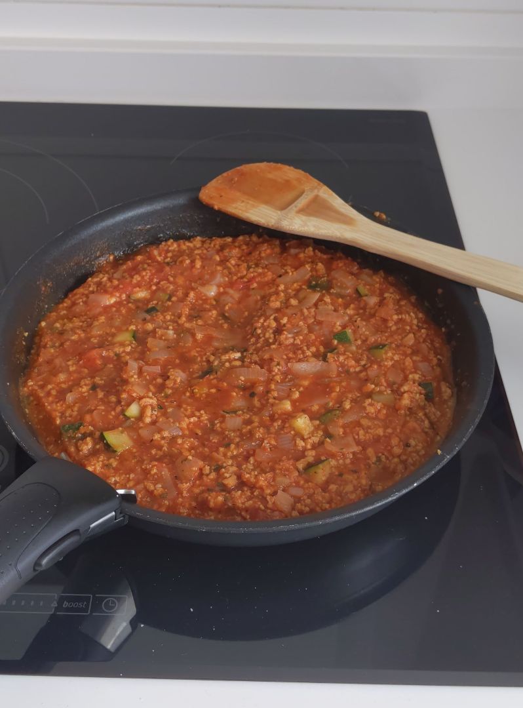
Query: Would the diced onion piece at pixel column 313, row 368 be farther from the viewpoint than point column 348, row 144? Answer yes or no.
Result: no
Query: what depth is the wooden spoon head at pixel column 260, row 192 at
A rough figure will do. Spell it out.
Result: twenty-nine inches
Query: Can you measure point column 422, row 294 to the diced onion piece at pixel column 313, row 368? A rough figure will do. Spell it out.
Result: four inches
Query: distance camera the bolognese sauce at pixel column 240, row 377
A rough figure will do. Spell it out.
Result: twenty-six inches
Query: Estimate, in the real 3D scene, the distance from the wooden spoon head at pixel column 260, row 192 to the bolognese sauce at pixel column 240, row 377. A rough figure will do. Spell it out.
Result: five inches
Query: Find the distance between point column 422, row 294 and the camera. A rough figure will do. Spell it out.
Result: twenty-eight inches
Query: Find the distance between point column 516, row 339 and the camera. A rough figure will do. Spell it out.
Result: twenty-eight inches
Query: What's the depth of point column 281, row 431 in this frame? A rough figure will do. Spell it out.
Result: twenty-five inches
